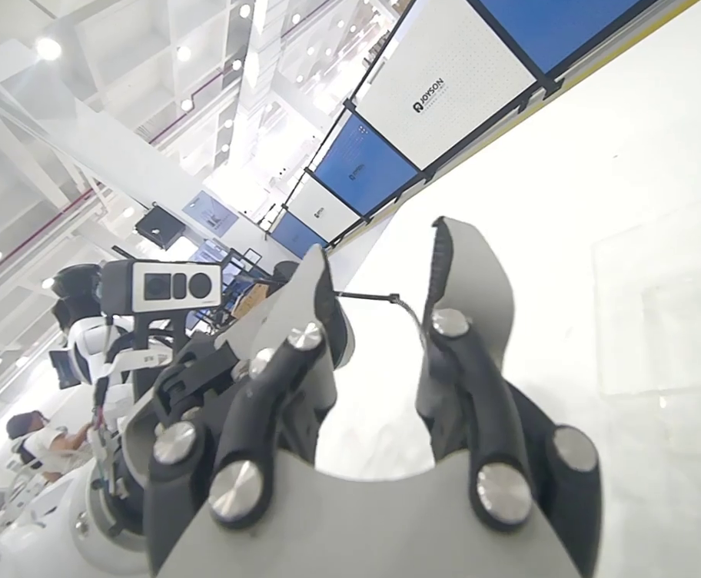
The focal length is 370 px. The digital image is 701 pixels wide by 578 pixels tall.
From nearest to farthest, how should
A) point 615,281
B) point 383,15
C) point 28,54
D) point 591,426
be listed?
point 591,426 → point 615,281 → point 28,54 → point 383,15

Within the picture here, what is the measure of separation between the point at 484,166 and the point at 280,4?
7.612m

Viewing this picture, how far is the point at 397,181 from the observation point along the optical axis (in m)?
3.224

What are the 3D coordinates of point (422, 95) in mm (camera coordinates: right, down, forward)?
(571, -1472, 2433)

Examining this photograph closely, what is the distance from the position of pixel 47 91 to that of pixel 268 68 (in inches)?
136.73

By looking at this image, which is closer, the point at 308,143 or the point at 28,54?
the point at 28,54

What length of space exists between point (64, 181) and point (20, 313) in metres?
2.787

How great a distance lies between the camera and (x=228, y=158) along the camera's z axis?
274.12 inches

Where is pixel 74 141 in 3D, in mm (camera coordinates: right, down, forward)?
(-3659, -2017, 4820)

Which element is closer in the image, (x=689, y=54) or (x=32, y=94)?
(x=689, y=54)

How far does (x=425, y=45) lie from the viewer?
2.139 m

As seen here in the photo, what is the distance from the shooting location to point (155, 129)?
6.497 meters

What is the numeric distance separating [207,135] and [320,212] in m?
4.115

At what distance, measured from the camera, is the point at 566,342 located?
21.3 centimetres

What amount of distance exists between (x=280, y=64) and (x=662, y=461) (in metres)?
7.919

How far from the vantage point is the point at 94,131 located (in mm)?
4875

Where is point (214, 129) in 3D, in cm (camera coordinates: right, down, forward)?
(-259.1, -319.9, 680.2)

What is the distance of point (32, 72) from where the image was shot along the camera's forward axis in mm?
4520

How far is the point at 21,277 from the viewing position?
6.930 meters

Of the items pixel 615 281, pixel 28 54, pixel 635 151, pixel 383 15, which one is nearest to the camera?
pixel 615 281

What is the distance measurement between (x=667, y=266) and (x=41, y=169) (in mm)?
7967

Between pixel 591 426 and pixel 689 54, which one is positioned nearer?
pixel 591 426

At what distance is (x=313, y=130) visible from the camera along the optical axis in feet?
22.722
